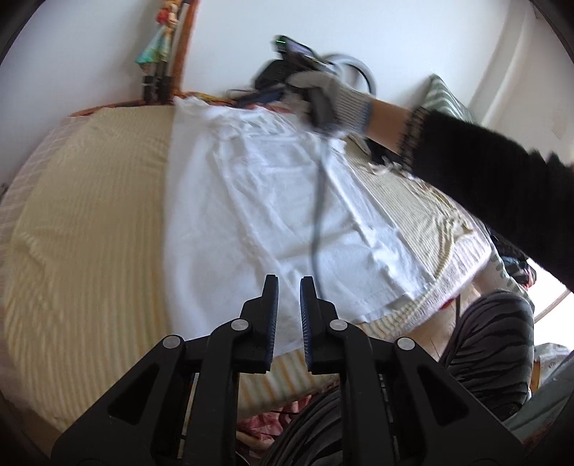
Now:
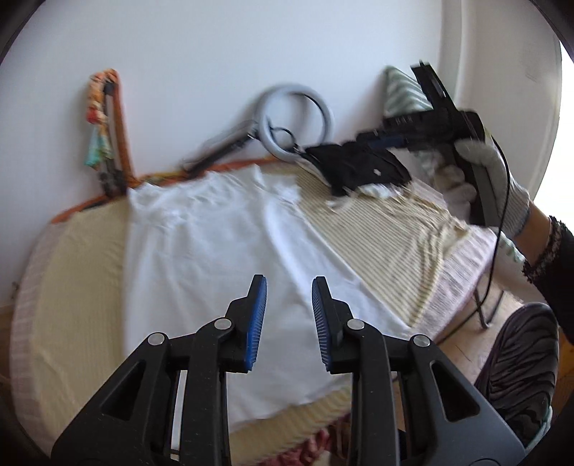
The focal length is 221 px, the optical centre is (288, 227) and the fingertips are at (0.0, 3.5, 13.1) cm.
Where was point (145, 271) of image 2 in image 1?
[197, 167]
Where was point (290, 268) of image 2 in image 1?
[345, 199]
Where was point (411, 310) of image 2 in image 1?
[434, 269]
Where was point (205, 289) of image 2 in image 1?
[265, 196]
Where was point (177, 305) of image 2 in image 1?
[234, 203]
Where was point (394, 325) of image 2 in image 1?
[424, 273]
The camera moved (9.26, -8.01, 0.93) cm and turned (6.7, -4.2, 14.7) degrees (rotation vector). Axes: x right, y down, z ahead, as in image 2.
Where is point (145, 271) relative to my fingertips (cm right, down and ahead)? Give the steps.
In image 1: (197, 167)
Lens distortion: too large to triangulate
Depth by eye: about 26.5 cm
Right of the camera: about -20.5 cm
Down from the camera: about 6.3 cm
Offset = (right, down, depth) - fingertips = (-20.5, 6.3, 26.5) - (0.0, 3.5, 13.1) = (-20.5, 2.8, 13.4) cm
Between the fingers? no
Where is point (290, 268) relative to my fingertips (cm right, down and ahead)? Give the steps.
In image 1: (345, 199)
Lens distortion: small
Without the rotation = (345, 199) rotated by (-6.7, 4.2, -14.7) degrees = (356, 209)
Shift in x = 356 - 290 = 66 px
Pixels from centre = 356 - 288 = 68 px
Depth = (focal length * move right - pixels from centre * move ahead) / shift = (221 * 9.26 - 68 * 0.93) / 66 = (2046.46 - 63.24) / 66 = 1983.22 / 66 = 30.0 cm
Right of the camera = (x - centre x) * depth / focal length = (290 - 288) * 30.0 / 221 = 0.3 cm
Down from the camera = (y - centre y) * depth / focal length = (268 - 227) * 30.0 / 221 = 5.6 cm
Offset = (right, down, depth) - fingertips = (0.3, 5.6, 30.0) - (0.0, 3.5, 13.1) = (0.3, 2.1, 16.9) cm
Between the fingers? no
